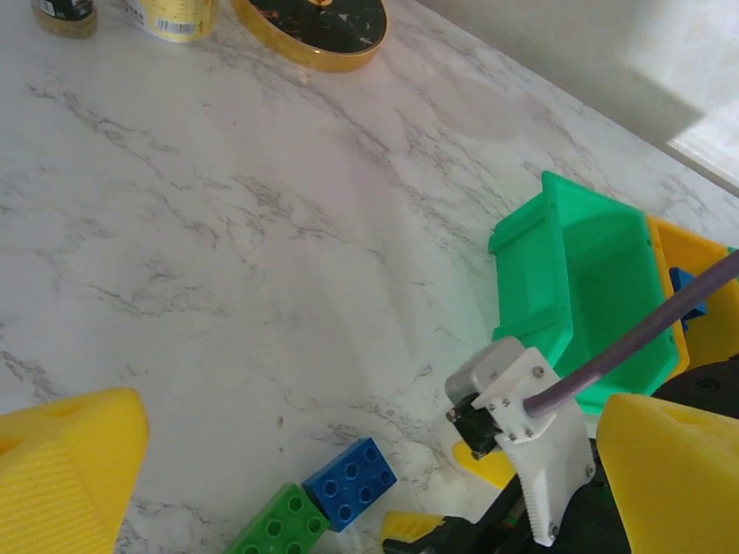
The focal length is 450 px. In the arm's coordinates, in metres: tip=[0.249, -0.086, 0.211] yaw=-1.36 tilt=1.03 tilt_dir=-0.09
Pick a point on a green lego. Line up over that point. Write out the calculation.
Green lego: pixel (289, 525)
Where the gripper would land: (217, 457)
Error right in the image ~ 0.040 m
Error up in the image ~ -0.034 m
Image right, in the arm's axes = (cos(yaw), sin(yaw)) = (cos(-1.36), sin(-1.36)) = (0.209, -0.978)
Image up, in the arm's axes = (-sin(yaw), cos(yaw)) = (0.978, 0.209)
Move = error right * image right + error up * image up = 0.040 * (0.209, -0.978) + (-0.034) * (0.978, 0.209) = (-0.025, -0.046) m
Goal = tip + move = (0.249, -0.086) + (-0.025, -0.046) = (0.224, -0.132) m
Length of the move = sqrt((-0.025)**2 + (-0.046)**2) = 0.052 m
Lined up to begin with (within 0.02 m)? 0.052 >= 0.02, so no
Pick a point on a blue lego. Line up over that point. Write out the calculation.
Blue lego: pixel (358, 478)
Where the gripper would land: (217, 457)
Error right in the image ~ 0.080 m
Error up in the image ~ -0.010 m
Image right, in the arm's axes = (cos(yaw), sin(yaw)) = (cos(-1.36), sin(-1.36)) = (0.209, -0.978)
Image up, in the arm's axes = (-sin(yaw), cos(yaw)) = (0.978, 0.209)
Move = error right * image right + error up * image up = 0.080 * (0.209, -0.978) + (-0.010) * (0.978, 0.209) = (0.007, -0.080) m
Goal = tip + move = (0.249, -0.086) + (0.007, -0.080) = (0.256, -0.166) m
Length of the move = sqrt(0.007**2 + (-0.080)**2) = 0.080 m
Lined up to begin with (within 0.02 m)? 0.080 >= 0.02, so no
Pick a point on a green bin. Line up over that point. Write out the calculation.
Green bin: pixel (579, 277)
Where the gripper would land: (217, 457)
Error right in the image ~ 0.321 m
Error up in the image ~ 0.179 m
Image right, in the arm's axes = (cos(yaw), sin(yaw)) = (cos(-1.36), sin(-1.36)) = (0.209, -0.978)
Image up, in the arm's axes = (-sin(yaw), cos(yaw)) = (0.978, 0.209)
Move = error right * image right + error up * image up = 0.321 * (0.209, -0.978) + 0.179 * (0.978, 0.209) = (0.242, -0.277) m
Goal = tip + move = (0.249, -0.086) + (0.242, -0.277) = (0.491, -0.363) m
Length of the move = sqrt(0.242**2 + (-0.277)**2) = 0.368 m
Lined up to begin with (within 0.02 m)? 0.368 >= 0.02, so no
